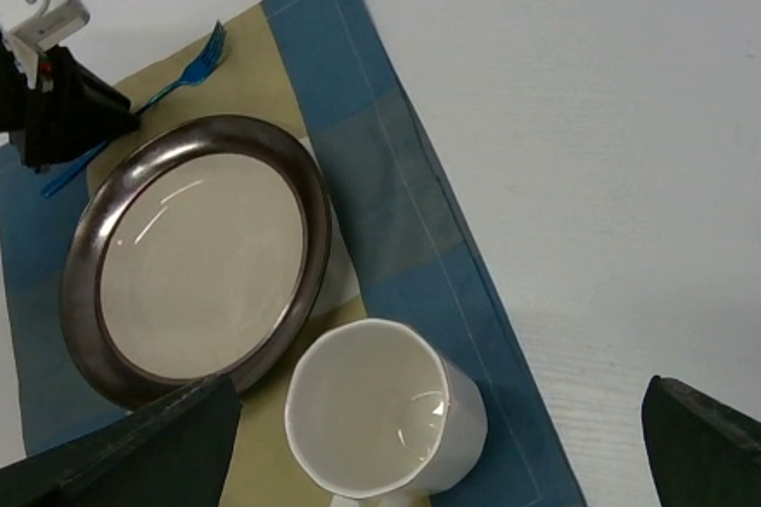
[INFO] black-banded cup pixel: no black-banded cup visible
[INFO] the cup at pixel (x=381, y=417) L/R of the jaws: left
